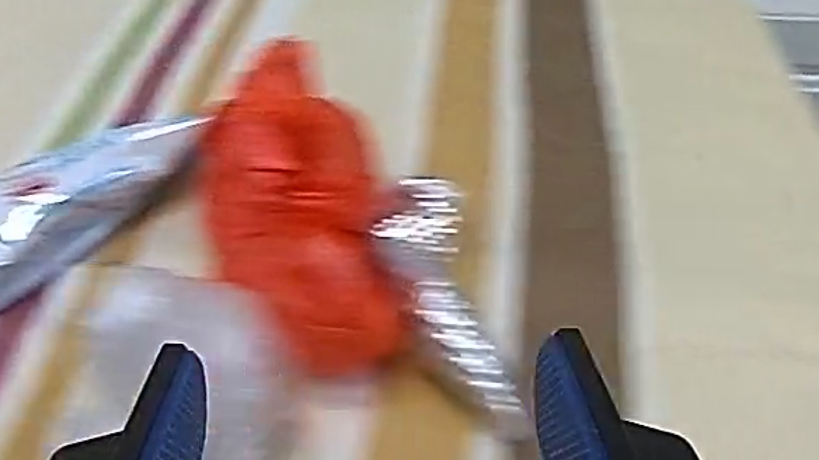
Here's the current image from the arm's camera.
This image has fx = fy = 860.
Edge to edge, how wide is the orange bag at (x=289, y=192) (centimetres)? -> 4.3 cm
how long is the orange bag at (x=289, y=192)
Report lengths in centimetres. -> 7.6 cm
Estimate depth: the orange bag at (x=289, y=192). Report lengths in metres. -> 0.194 m
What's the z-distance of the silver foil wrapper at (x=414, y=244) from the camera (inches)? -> 7.9 in
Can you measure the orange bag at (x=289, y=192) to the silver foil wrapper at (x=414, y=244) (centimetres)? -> 3.1 cm
